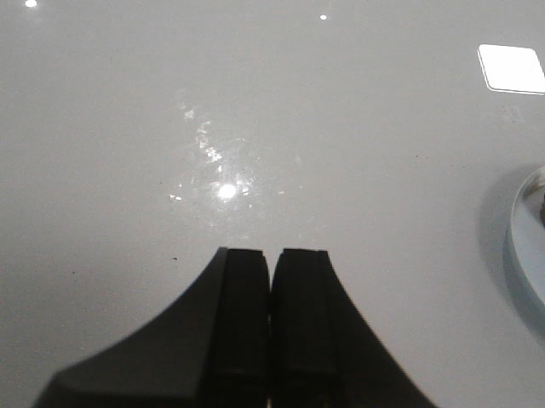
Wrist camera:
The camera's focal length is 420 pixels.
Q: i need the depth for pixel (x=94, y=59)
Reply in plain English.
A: I'd say 42.9 centimetres.
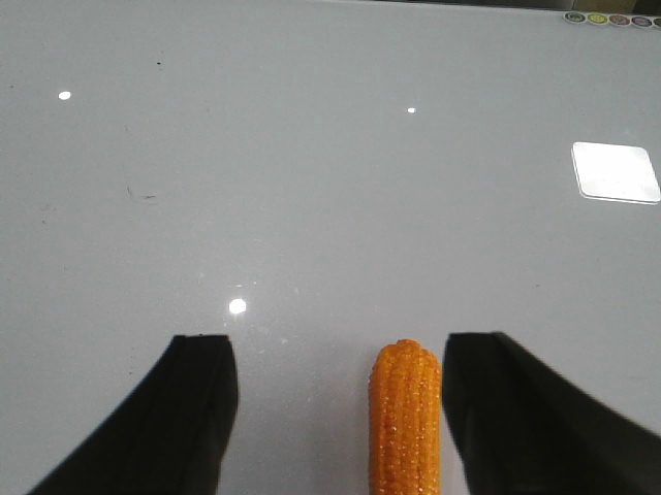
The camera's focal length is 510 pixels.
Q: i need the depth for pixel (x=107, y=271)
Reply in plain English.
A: I'd say 42.5 centimetres.
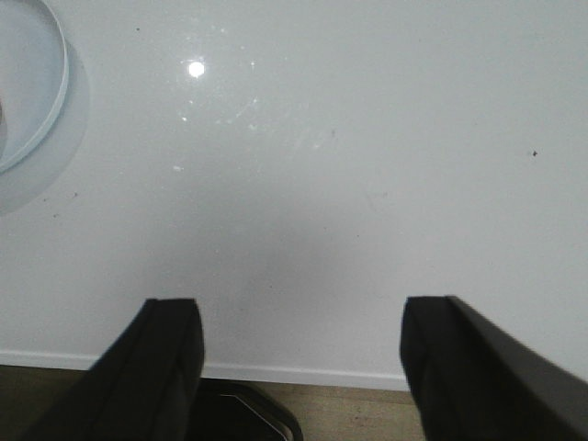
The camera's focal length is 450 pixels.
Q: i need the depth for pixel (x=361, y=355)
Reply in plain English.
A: I'd say 30.9 centimetres.
